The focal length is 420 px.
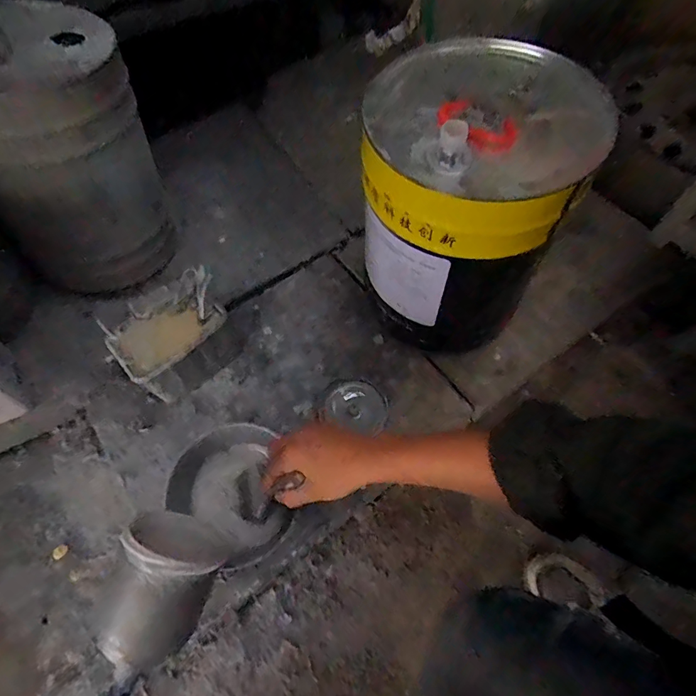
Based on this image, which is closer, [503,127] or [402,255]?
[503,127]

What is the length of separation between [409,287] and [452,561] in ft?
1.311

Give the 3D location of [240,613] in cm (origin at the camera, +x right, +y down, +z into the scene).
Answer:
(-15.0, 36.9, 58.7)

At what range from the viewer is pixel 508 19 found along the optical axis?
739 mm

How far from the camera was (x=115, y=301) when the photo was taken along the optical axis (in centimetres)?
73.5

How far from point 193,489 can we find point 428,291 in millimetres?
403

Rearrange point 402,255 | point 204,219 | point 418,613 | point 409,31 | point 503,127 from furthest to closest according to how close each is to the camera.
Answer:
point 409,31, point 204,219, point 418,613, point 402,255, point 503,127

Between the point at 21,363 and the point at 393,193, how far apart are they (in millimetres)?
633

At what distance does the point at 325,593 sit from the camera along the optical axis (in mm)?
604

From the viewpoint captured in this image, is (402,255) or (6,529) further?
(6,529)

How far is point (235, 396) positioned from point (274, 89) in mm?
703

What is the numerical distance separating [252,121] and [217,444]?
0.700 m

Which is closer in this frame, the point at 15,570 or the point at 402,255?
the point at 402,255

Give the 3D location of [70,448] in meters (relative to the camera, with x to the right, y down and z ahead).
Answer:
(-0.456, 0.166, 0.694)

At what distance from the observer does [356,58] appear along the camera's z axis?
101.0cm

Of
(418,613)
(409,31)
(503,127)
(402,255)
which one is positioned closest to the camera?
(503,127)

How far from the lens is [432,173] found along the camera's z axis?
423 mm

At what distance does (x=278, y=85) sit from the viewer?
93.8cm

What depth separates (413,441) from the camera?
1.426 feet

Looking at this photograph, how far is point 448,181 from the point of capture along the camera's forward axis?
1.413ft

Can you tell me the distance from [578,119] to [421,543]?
0.578m

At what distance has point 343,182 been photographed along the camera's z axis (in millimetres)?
851

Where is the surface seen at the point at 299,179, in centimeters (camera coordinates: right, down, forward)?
(-9.7, -33.6, 84.1)
